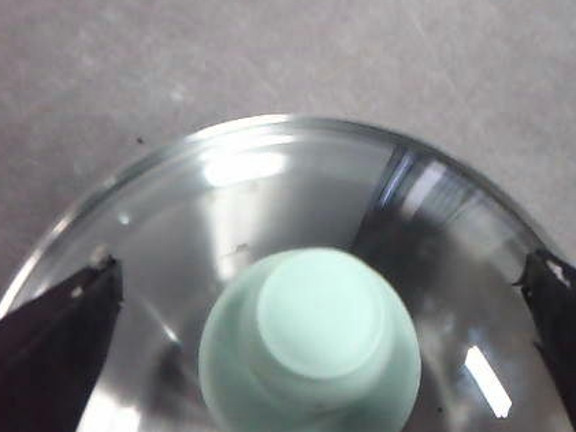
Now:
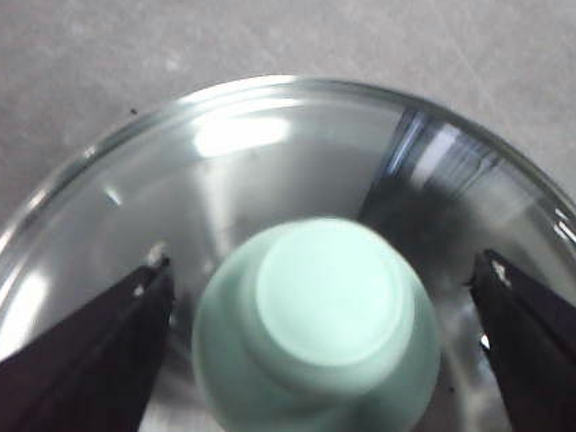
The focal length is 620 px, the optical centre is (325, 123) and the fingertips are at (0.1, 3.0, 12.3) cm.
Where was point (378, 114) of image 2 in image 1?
[370, 150]
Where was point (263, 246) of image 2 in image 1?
[262, 273]
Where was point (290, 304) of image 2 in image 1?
[287, 324]
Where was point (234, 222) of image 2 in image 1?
[237, 248]
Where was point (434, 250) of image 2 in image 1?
[420, 276]
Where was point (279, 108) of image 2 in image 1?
[279, 144]
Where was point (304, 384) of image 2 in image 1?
[298, 396]
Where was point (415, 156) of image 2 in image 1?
[405, 189]
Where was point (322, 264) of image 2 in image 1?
[316, 289]
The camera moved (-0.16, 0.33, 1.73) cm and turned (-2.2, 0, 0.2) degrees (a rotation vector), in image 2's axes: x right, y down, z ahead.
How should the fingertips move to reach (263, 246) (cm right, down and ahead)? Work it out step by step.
In image 1: (262, 273)
Lens distortion: small
With the camera's turn undone = (262, 273) rotated by (2.2, 0, -0.2) degrees = (263, 248)
Disparity in y = 248 - 246 = 2 px, too small to triangulate
Depth ~ 11.6 cm
Right of the camera = (x - centre x) * depth / focal length = (263 - 325) * 11.6 / 620 = -1.2 cm
Down from the camera = (y - centre y) * depth / focal length = (246 - 123) * 11.6 / 620 = 2.3 cm
Offset = (right, down, depth) - fingertips = (-1.2, 2.3, 11.6) - (0.1, 3.0, 12.3) = (-1.3, -0.7, -0.7) cm
Between the fingers? yes
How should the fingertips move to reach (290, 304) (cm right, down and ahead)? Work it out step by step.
In image 1: (287, 324)
Lens distortion: small
With the camera's turn undone = (287, 324) rotated by (2.2, 0, -0.2) degrees = (288, 298)
Disparity in y = 298 - 304 = -6 px, too small to triangulate
Depth ~ 10.6 cm
Right of the camera = (x - centre x) * depth / focal length = (290 - 325) * 10.6 / 620 = -0.6 cm
Down from the camera = (y - centre y) * depth / focal length = (304 - 123) * 10.6 / 620 = 3.1 cm
Offset = (right, down, depth) - fingertips = (-0.6, 3.1, 10.6) - (0.1, 3.0, 12.3) = (-0.7, 0.1, -1.7) cm
Between the fingers? yes
